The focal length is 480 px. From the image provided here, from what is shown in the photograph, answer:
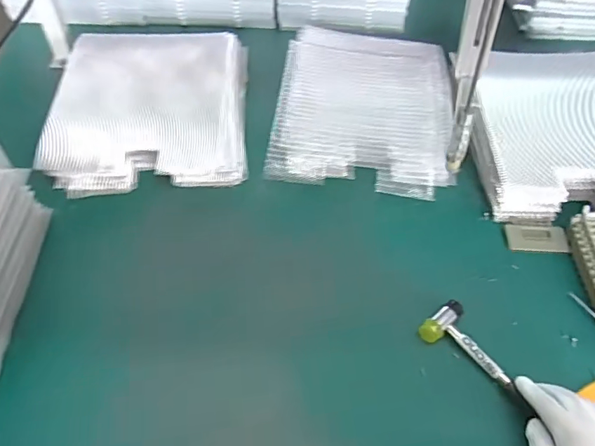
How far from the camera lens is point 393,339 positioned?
0.693m

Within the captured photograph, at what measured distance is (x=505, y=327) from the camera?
23.88 inches

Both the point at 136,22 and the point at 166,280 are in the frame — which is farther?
the point at 136,22

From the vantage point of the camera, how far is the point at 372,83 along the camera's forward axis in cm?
78.6

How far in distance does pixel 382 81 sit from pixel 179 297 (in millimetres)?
478

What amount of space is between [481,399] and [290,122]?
47.5cm

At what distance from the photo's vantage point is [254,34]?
3.141ft

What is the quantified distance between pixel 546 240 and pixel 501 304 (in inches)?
5.07

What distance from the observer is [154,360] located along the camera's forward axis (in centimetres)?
71.2

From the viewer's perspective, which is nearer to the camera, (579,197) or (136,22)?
(579,197)

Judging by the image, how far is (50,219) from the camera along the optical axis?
66.4cm

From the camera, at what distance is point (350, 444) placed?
0.678 meters

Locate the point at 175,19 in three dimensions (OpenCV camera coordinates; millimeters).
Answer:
(-244, -405, 963)

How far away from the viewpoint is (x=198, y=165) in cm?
69.6

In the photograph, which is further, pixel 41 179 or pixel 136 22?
pixel 136 22

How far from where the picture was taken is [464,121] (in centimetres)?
31.1

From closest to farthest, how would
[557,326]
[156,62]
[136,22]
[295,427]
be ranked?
[557,326] → [295,427] → [156,62] → [136,22]

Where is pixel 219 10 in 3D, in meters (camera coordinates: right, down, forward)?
(-0.151, -0.416, 0.940)

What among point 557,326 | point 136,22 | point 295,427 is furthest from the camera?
point 136,22

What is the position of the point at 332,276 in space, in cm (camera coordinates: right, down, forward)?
(5.5, 8.4, 74.6)

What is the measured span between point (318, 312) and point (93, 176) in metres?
0.385

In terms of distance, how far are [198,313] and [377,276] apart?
28.2 centimetres

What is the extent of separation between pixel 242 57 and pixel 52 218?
0.418 metres
